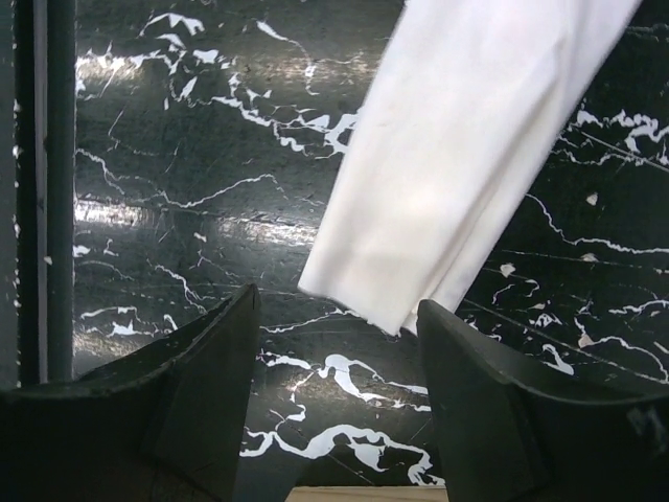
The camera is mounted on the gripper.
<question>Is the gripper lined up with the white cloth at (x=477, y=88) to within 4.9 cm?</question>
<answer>no</answer>
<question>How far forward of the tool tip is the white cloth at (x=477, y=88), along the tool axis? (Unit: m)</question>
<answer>0.090 m</answer>
